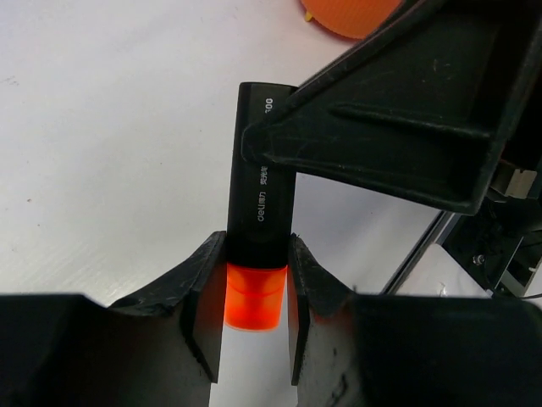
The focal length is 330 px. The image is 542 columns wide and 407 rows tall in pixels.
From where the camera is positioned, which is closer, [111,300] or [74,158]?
[111,300]

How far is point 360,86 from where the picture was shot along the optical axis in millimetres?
109

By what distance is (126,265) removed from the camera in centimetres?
27.5

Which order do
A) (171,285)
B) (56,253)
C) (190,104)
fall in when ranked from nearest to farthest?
1. (171,285)
2. (56,253)
3. (190,104)

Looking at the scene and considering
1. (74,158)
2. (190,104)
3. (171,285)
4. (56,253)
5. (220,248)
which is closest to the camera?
(171,285)

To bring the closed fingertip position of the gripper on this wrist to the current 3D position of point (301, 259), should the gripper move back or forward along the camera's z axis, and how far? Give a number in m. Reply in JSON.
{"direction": "back", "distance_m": 0.040}

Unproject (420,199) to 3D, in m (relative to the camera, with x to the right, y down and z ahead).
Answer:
(0.049, -0.002, 0.109)

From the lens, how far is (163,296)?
0.262 ft

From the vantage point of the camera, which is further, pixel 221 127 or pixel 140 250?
pixel 221 127

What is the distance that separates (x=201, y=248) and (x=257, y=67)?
0.301 metres

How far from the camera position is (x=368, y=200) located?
1.175ft

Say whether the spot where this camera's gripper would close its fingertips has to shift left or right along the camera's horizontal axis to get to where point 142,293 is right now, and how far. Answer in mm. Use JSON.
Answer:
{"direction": "left", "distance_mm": 26}

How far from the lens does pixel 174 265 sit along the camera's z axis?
0.286 metres

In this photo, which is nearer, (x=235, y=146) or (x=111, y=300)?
(x=235, y=146)

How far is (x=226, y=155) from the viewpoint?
32.9 centimetres

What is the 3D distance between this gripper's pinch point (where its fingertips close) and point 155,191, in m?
0.182

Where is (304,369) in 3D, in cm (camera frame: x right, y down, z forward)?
(0.6, 3.1, 6.4)

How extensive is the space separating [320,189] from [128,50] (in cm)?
24.2

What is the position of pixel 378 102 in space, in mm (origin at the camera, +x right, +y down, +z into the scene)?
(35, -34, 109)

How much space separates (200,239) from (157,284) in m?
0.212

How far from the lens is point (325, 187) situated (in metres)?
0.348

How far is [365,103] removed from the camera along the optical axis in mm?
110

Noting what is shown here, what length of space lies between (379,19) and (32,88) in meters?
0.364

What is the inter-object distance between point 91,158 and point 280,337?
0.231m

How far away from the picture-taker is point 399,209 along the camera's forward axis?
365mm

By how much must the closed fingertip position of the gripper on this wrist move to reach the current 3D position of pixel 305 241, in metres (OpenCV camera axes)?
(0.039, 0.017, 0.175)

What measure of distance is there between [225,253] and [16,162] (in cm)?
24.9
